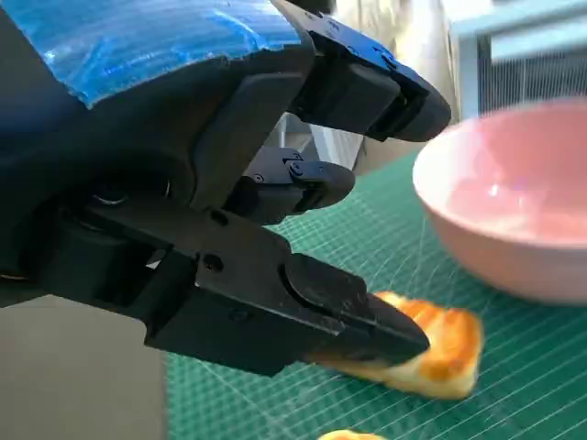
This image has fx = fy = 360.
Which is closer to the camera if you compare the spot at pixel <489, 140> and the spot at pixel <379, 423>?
The spot at pixel <379, 423>.
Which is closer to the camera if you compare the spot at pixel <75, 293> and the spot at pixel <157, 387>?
The spot at pixel <75, 293>.
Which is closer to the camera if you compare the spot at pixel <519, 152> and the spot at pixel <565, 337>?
The spot at pixel <565, 337>.
